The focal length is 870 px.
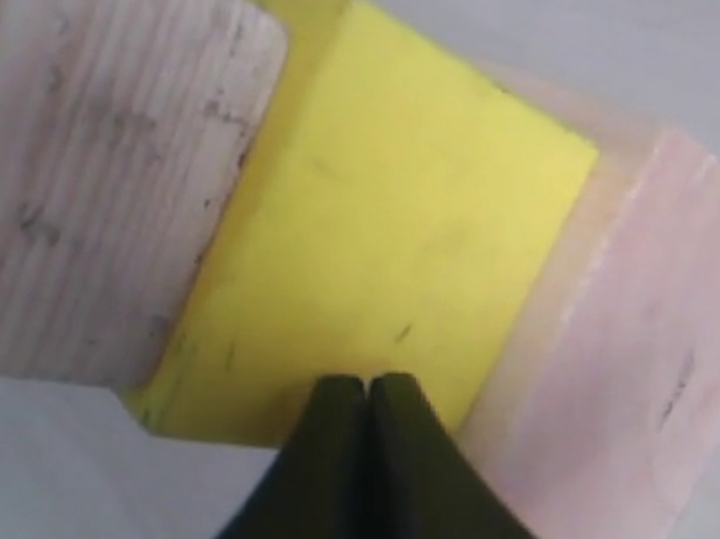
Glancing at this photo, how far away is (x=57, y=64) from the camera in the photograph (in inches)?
3.51

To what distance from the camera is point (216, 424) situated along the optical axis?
0.113 m

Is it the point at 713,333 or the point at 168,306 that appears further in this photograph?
the point at 713,333

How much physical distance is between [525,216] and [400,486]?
57mm

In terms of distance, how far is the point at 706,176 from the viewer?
146 millimetres

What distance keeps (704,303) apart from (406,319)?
0.067 m

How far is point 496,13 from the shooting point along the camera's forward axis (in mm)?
274

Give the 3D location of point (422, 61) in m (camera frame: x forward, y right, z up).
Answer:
(0.109, 0.008, 0.026)

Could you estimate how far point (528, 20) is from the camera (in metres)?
0.265

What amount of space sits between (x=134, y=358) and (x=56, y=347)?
10mm

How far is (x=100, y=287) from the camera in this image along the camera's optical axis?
0.332ft

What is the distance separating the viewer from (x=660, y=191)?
0.139 m

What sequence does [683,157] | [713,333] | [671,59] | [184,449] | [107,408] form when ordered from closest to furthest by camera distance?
[683,157], [713,333], [671,59], [184,449], [107,408]

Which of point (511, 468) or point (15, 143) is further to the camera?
point (511, 468)

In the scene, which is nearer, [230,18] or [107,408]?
[230,18]

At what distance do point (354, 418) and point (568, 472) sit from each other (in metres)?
0.064

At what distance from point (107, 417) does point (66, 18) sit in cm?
30.8

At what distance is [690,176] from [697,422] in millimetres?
64

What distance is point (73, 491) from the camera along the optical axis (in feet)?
1.237

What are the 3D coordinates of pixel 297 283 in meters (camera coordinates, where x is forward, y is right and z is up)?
(0.113, -0.008, -0.002)

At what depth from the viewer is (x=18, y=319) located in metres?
0.096

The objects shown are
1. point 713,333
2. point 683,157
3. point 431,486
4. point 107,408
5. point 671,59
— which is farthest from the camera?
point 107,408

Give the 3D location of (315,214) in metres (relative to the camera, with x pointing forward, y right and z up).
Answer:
(0.110, -0.006, 0.007)
